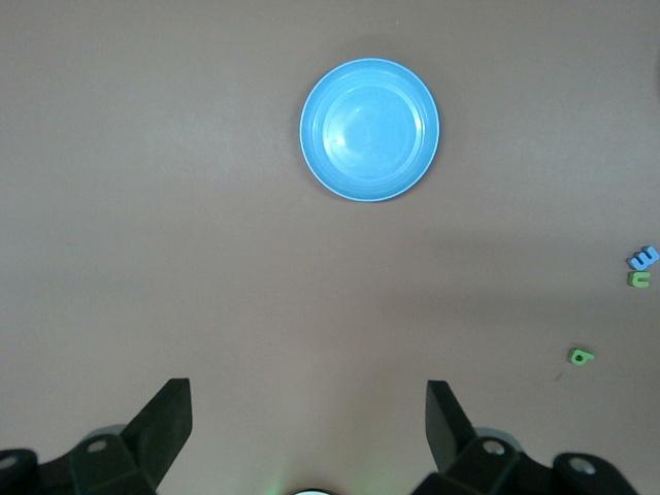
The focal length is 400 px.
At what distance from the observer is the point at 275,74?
0.59 metres

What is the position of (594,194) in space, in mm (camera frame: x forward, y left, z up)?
(592, -390, 86)

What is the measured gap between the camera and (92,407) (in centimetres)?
69.9

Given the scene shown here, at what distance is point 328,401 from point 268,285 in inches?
8.75

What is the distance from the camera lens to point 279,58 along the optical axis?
0.59m

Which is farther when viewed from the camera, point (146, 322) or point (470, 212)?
point (146, 322)

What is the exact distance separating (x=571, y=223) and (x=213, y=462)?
715mm

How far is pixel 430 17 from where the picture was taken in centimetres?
56.6

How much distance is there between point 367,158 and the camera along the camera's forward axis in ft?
1.96

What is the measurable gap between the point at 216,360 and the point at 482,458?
2.064 ft

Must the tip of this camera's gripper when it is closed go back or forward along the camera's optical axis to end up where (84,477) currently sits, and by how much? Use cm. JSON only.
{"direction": "back", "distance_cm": 7.2}

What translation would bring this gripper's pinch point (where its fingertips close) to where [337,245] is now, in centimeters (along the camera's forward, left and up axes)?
(46.3, -1.7, 7.2)

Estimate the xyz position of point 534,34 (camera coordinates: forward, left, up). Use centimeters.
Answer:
(56.1, -28.5, 30.8)

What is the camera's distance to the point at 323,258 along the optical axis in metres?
0.63

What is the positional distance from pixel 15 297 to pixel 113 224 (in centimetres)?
22.3

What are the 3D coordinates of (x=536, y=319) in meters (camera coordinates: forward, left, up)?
(0.628, -0.322, -0.106)

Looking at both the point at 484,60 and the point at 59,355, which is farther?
the point at 59,355

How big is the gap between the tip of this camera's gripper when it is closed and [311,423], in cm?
56.5

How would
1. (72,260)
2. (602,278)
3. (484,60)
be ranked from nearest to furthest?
1. (484,60)
2. (602,278)
3. (72,260)

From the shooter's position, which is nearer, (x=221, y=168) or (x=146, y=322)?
(x=221, y=168)

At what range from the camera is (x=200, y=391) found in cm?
68.1

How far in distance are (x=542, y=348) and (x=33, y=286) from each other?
846mm

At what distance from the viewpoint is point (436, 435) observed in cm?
14.0

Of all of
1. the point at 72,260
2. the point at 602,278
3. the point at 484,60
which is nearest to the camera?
the point at 484,60

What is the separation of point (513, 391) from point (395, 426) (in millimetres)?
202

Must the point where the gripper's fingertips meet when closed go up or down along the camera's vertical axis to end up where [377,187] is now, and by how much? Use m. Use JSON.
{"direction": "up", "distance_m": 0.159}

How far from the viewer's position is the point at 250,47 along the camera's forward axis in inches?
23.09
